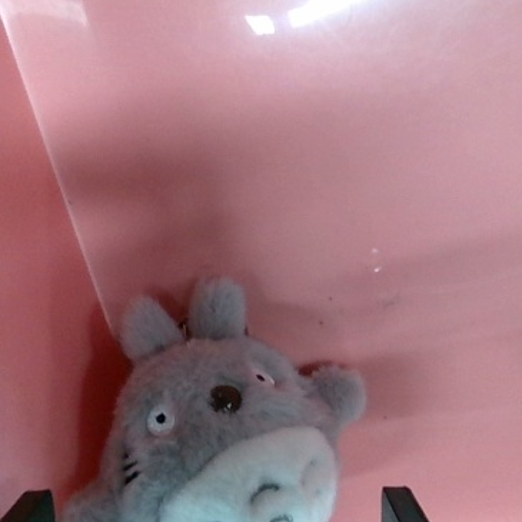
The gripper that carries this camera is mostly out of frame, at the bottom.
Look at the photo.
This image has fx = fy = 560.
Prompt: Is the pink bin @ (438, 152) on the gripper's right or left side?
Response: Right

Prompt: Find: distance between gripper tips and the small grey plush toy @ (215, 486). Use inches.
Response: About 0.2 inches

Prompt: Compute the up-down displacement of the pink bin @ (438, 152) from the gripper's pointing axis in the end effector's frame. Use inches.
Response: Up 4.2 inches

